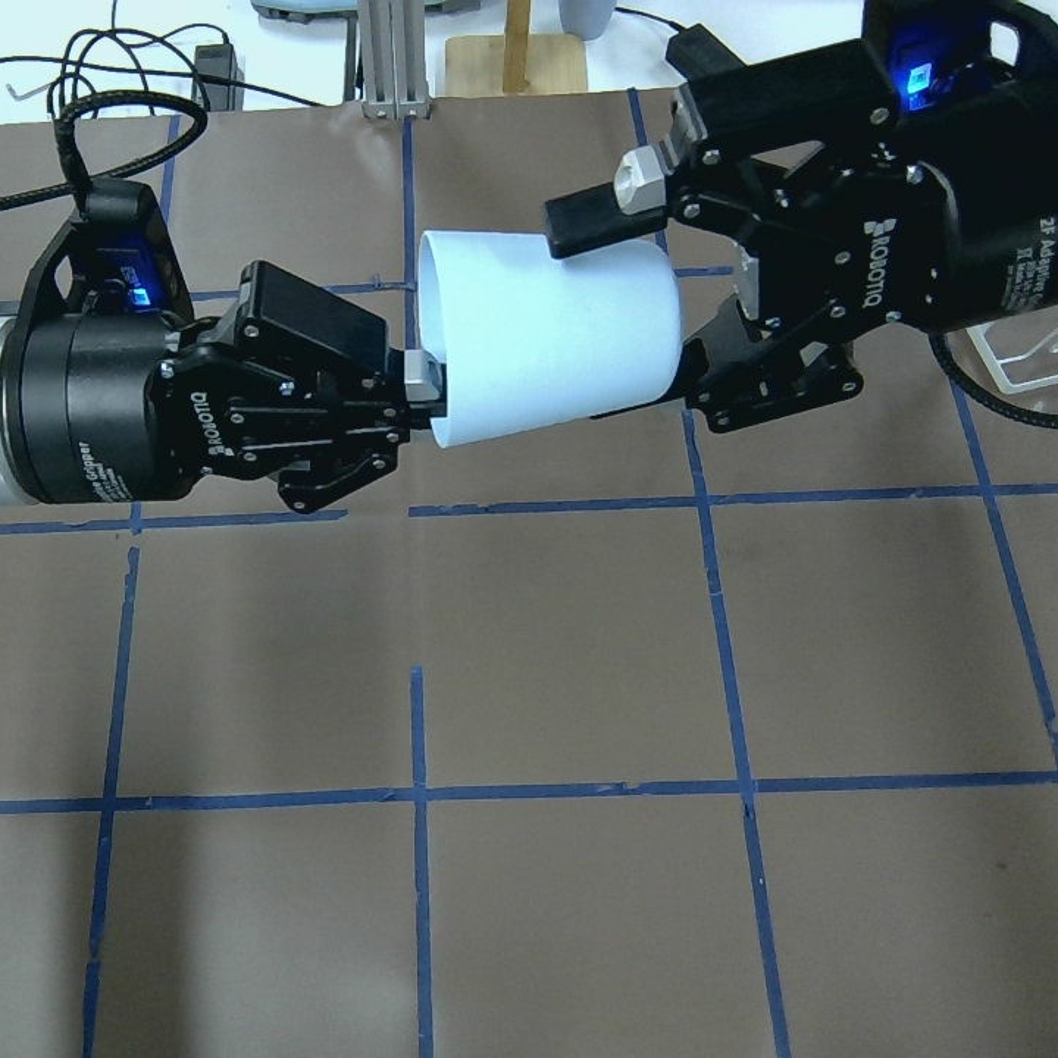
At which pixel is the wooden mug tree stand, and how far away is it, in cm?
(519, 60), 116.1 cm
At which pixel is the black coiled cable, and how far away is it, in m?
(94, 50), 1.229 m
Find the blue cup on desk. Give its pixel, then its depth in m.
(584, 19), 1.181 m
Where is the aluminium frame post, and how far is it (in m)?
(394, 33), 0.970 m
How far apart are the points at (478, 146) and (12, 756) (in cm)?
72.9
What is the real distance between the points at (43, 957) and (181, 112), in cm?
84.1
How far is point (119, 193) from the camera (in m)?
0.412
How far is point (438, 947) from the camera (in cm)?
73.9
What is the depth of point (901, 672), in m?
0.803
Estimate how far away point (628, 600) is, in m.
0.838
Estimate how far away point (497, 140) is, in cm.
104.8
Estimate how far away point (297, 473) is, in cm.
43.6
